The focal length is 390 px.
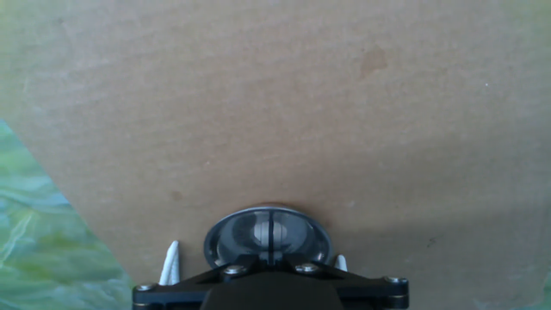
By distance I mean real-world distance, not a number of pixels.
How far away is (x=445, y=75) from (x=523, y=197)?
0.105m

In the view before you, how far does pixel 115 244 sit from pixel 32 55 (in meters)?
0.133

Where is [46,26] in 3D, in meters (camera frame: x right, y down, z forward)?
(-0.099, -0.053, 0.167)

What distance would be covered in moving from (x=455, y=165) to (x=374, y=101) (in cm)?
6.5

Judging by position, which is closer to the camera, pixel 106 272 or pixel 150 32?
pixel 150 32

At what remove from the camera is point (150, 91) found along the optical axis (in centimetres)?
18.6

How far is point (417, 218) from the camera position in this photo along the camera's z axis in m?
0.240

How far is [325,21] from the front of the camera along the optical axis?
6.51 inches

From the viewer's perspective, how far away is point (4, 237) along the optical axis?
0.855ft

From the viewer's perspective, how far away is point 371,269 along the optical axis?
0.893ft

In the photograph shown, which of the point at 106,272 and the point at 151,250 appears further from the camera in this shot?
the point at 106,272

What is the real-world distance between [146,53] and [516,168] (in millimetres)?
202

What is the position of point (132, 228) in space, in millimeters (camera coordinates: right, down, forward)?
(-92, 49, 247)

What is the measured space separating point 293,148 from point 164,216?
0.308ft

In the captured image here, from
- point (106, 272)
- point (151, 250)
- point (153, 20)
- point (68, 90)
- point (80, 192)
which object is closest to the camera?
point (153, 20)

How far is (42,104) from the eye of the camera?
19.1 cm

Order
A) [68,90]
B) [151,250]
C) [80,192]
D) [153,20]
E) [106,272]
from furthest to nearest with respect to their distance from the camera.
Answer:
[106,272], [151,250], [80,192], [68,90], [153,20]

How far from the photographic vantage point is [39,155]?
0.211 m

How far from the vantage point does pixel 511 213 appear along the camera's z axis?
0.239m

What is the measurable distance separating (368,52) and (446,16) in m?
0.034

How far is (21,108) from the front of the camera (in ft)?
0.631

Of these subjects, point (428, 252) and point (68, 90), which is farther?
point (428, 252)

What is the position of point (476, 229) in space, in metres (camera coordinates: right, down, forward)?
(0.126, 0.049, 0.247)
